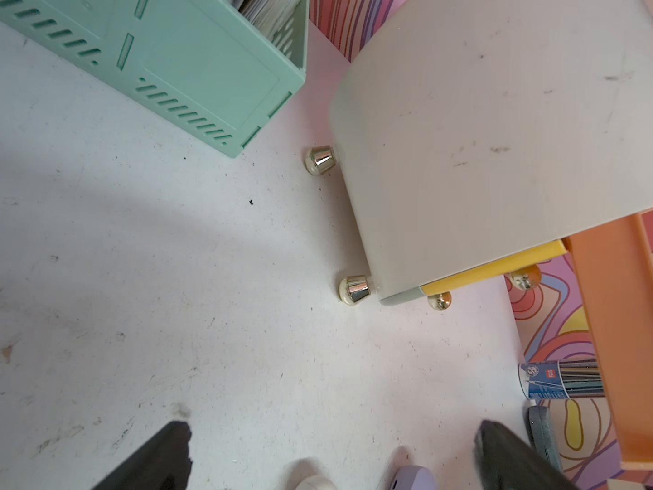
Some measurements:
Depth aside, aligning with the mint-green file holder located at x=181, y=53 needs a move of 8 cm left and 11 cm up.
The distance from the camera to the mint-green file holder is 17 cm.
